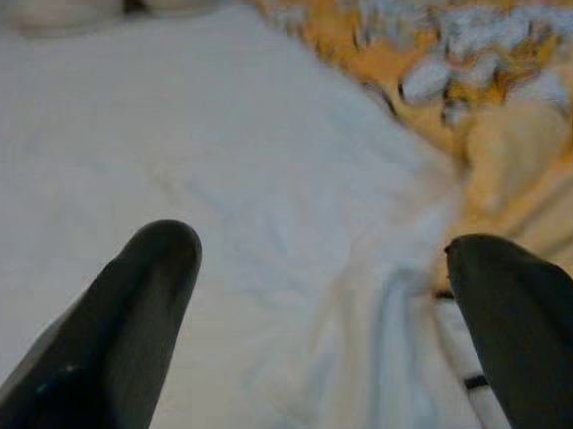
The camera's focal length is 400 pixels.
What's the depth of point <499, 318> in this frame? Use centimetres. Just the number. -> 8
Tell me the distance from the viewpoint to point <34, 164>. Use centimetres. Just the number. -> 42
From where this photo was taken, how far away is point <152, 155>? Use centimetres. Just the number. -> 41
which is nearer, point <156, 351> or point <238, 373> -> point <156, 351>
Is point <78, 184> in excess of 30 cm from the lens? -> yep
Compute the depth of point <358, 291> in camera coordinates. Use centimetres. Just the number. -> 25
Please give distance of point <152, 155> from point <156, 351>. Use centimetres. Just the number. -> 36
